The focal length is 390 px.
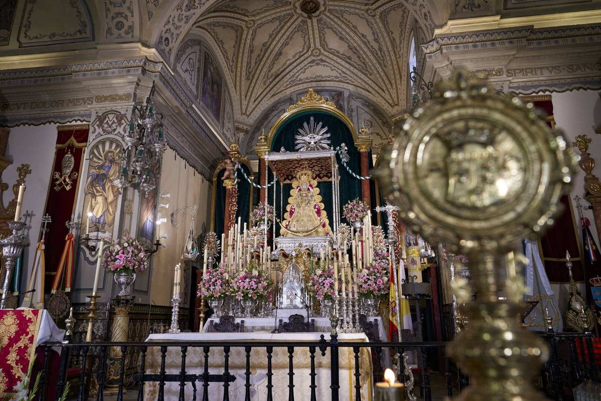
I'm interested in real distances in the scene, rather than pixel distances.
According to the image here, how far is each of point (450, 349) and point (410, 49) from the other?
37.8 feet

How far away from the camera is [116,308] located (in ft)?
20.1

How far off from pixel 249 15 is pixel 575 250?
9.86m

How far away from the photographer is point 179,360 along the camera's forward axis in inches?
154

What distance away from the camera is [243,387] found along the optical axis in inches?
147

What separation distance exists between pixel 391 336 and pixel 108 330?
4281 mm

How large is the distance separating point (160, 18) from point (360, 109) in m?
6.98

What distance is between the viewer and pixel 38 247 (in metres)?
6.51

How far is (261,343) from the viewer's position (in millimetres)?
2746

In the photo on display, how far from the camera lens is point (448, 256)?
2.27 m

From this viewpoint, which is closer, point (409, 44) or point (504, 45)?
point (504, 45)

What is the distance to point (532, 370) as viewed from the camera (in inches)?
37.1

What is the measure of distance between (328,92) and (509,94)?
40.9ft

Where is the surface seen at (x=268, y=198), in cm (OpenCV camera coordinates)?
(-82, -6, 999)

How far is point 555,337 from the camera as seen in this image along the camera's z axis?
10.3 ft

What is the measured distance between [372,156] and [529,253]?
248 inches

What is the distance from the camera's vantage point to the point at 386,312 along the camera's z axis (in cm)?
688

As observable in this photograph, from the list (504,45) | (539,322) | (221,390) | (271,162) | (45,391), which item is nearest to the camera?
(45,391)

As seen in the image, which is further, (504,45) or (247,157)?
(247,157)

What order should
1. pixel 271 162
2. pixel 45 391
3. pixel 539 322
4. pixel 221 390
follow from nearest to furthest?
pixel 45 391
pixel 221 390
pixel 539 322
pixel 271 162

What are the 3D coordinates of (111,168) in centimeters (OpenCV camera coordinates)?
(-348, -59, 729)

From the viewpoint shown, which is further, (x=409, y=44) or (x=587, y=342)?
(x=409, y=44)

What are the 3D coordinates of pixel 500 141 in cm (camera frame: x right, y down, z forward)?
(54, -16, 106)
